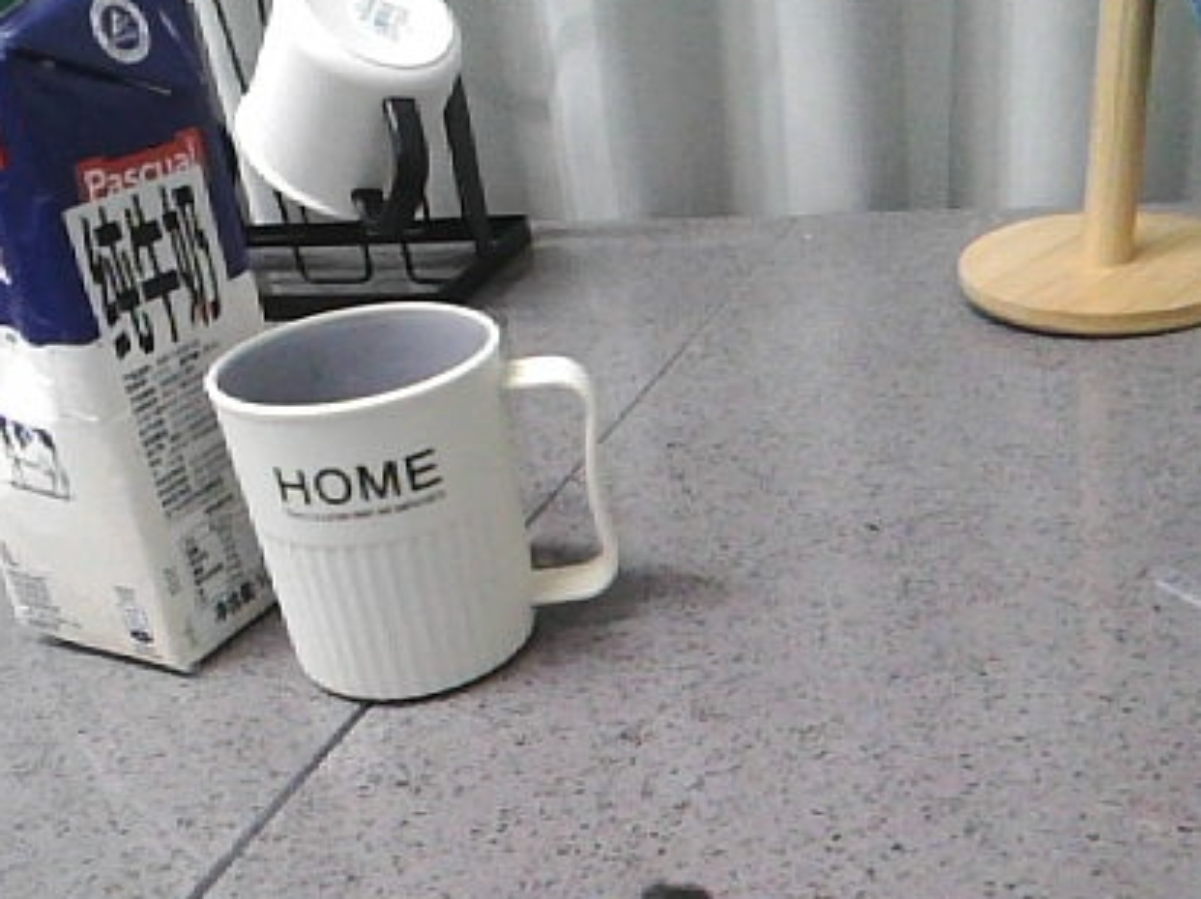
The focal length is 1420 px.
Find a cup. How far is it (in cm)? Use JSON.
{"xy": [366, 436], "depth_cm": 37.6}
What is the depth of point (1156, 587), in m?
0.428
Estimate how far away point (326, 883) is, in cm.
35.9
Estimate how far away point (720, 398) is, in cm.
59.0
